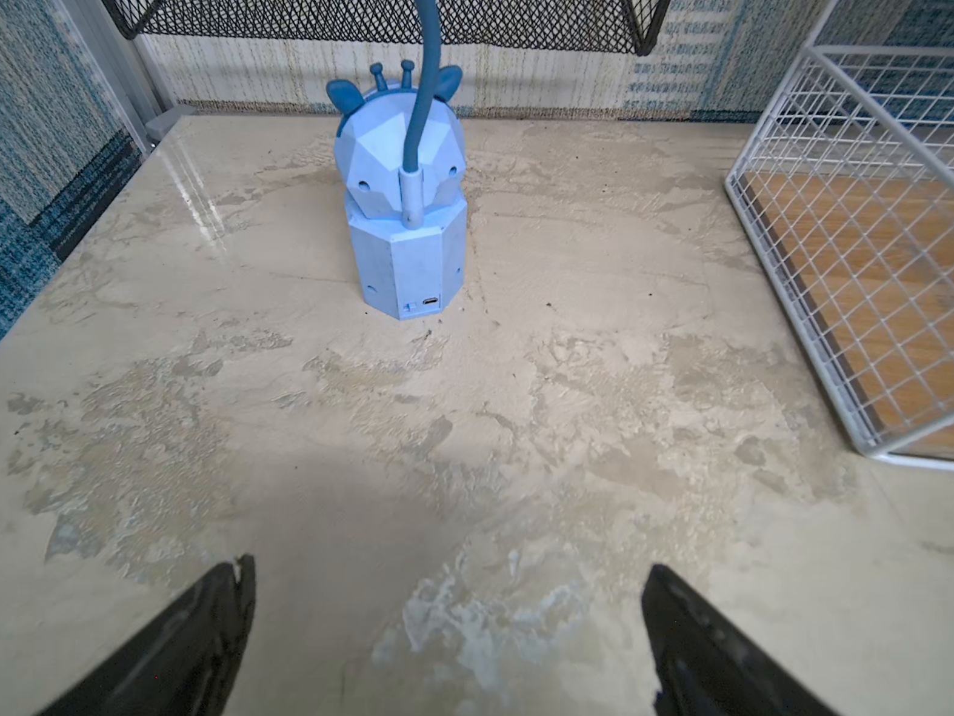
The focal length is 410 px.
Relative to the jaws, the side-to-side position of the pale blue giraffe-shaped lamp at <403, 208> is 0.019 meters left.
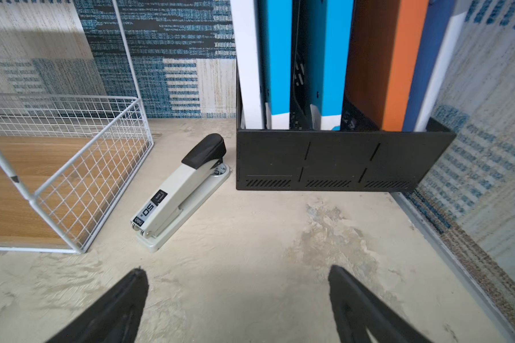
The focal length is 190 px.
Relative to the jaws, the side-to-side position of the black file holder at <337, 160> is 0.128 meters right.
